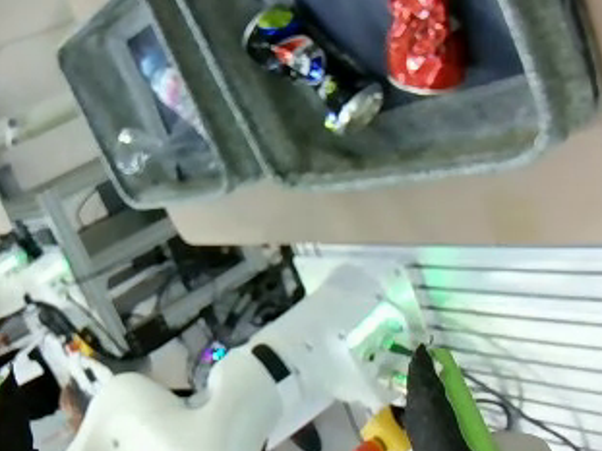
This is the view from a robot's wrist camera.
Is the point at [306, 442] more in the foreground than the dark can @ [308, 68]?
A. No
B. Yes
A
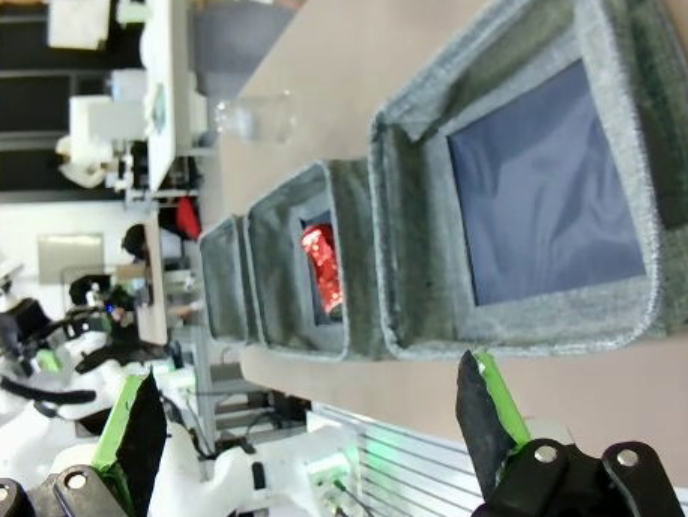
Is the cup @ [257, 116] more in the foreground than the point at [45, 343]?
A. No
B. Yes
A
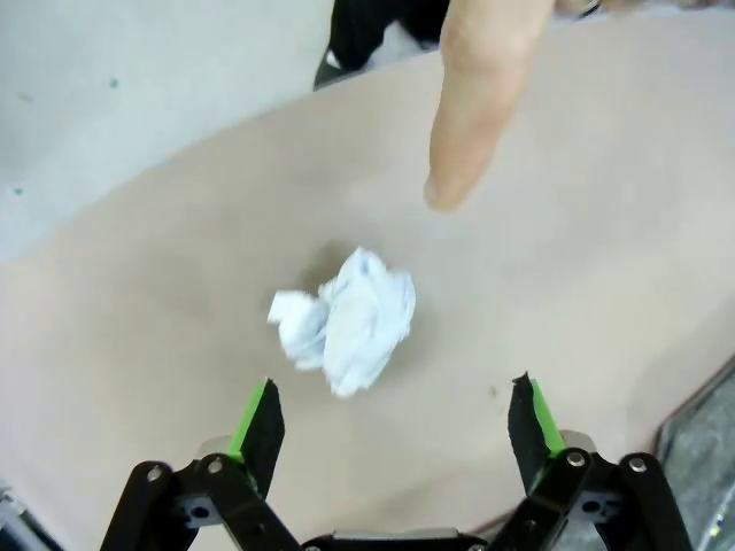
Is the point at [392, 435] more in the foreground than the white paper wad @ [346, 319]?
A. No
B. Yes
A
